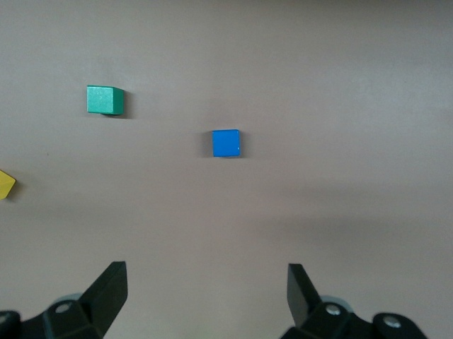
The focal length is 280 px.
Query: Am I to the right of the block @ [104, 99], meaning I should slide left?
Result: Yes.
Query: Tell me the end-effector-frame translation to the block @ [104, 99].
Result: Left 21.1 centimeters, up 15.0 centimeters and forward 35.3 centimeters.
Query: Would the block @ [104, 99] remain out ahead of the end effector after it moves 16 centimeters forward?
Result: Yes.
